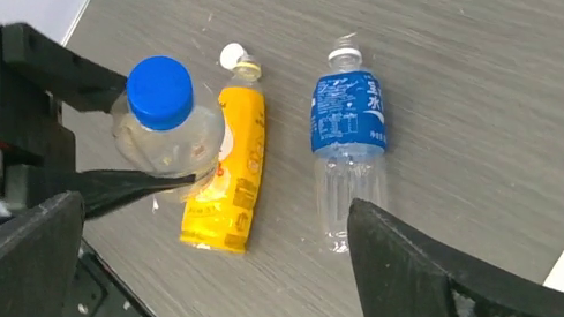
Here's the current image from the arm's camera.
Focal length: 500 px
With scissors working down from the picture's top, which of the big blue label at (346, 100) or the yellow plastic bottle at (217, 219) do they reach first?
The big blue label.
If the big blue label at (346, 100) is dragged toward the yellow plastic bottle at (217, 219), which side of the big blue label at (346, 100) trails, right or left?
Right.
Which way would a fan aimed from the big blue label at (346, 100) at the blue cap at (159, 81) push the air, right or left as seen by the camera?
Left.
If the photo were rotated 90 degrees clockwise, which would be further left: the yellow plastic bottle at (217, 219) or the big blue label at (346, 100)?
The yellow plastic bottle.
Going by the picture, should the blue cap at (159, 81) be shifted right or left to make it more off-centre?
Left.
